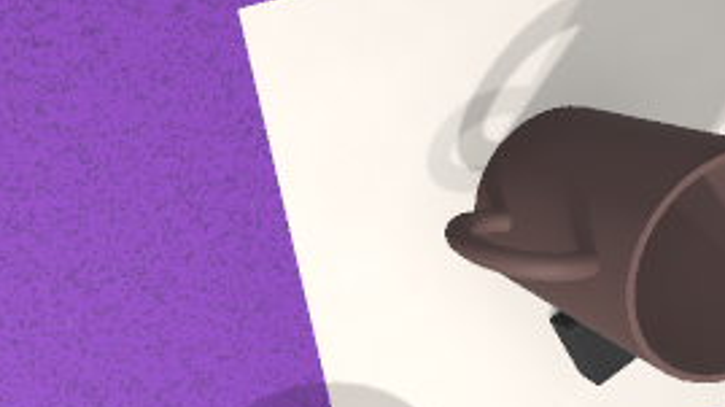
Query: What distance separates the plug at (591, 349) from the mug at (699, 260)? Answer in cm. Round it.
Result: Approximately 6 cm
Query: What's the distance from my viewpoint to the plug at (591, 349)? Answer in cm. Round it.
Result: Approximately 42 cm
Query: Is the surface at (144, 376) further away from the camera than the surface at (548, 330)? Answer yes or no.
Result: No
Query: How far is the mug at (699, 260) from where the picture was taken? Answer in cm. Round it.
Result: Approximately 38 cm
